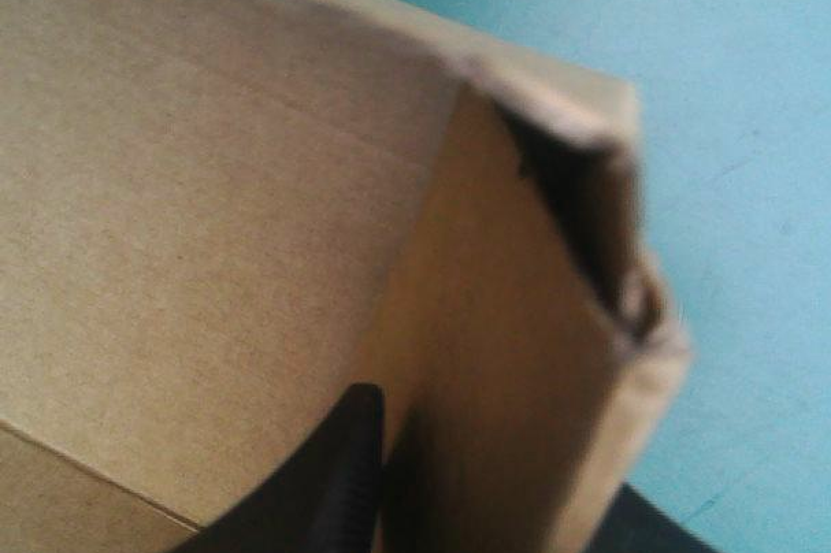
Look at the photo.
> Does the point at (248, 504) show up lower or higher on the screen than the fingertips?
lower
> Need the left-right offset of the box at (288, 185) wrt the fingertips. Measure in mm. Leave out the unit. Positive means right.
-43
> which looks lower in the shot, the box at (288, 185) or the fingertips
the fingertips
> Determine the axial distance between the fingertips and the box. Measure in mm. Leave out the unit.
80
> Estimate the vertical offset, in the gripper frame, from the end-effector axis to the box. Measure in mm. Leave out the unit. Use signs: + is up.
25
